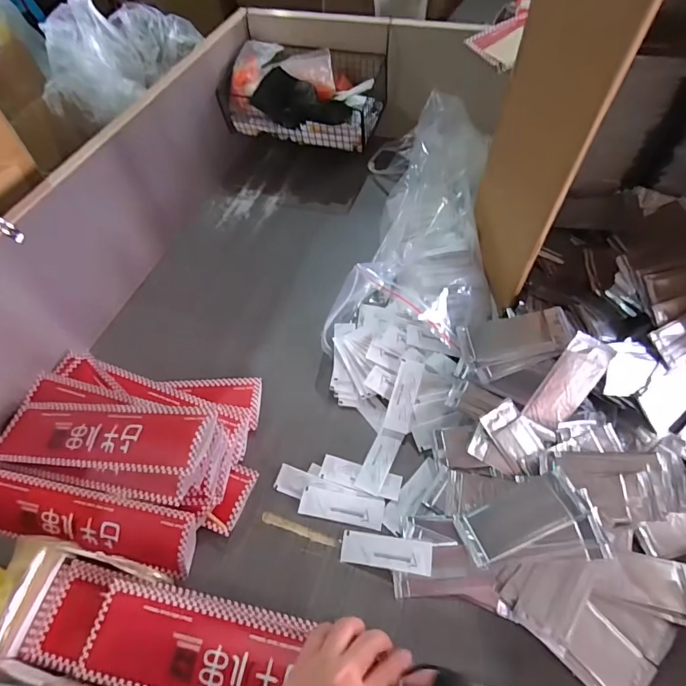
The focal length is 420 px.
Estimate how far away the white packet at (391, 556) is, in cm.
44.2
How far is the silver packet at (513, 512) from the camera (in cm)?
43.3
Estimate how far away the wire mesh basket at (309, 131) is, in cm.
77.5
